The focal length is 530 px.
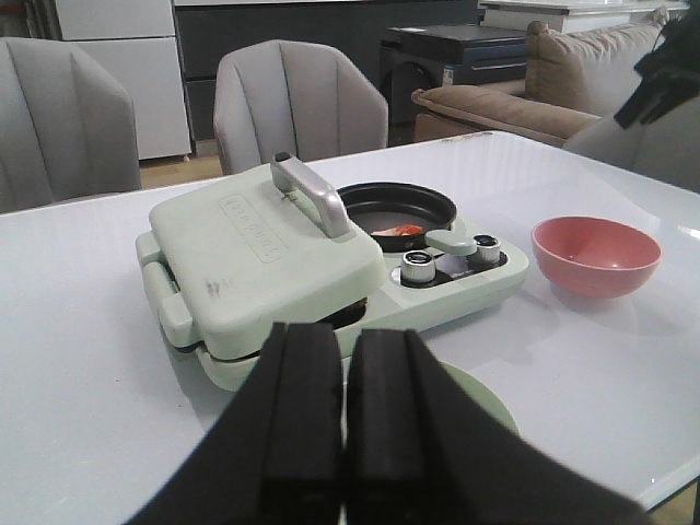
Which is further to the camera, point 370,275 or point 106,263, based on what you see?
point 106,263

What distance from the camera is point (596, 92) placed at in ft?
6.29

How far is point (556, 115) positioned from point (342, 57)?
0.64 metres

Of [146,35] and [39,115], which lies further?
[146,35]

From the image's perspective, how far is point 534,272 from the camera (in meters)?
0.66

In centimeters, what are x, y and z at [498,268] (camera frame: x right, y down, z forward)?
(15.2, 3.1, 55.3)

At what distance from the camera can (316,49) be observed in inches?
58.20

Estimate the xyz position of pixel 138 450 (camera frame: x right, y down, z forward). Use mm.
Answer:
(-165, 165, 421)

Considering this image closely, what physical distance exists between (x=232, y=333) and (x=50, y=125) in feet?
4.76

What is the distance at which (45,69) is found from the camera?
1.54m

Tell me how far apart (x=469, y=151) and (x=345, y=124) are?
0.49 m

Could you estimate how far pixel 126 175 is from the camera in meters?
1.67

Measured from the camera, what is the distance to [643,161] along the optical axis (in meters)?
1.07

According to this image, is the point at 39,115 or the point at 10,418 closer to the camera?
the point at 10,418

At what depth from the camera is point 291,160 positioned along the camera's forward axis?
0.54 metres

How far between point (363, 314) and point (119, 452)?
223mm

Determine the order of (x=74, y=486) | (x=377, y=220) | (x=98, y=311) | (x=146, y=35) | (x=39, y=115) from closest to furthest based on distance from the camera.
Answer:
1. (x=74, y=486)
2. (x=98, y=311)
3. (x=377, y=220)
4. (x=39, y=115)
5. (x=146, y=35)

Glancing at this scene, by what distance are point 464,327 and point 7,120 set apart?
1479mm

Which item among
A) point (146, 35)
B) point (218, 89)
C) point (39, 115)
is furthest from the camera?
point (146, 35)

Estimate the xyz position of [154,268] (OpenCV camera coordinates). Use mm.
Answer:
(-189, 29, 519)

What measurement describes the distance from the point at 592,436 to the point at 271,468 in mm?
431

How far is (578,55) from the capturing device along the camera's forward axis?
1840 millimetres

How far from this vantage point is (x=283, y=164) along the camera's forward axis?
53.8cm
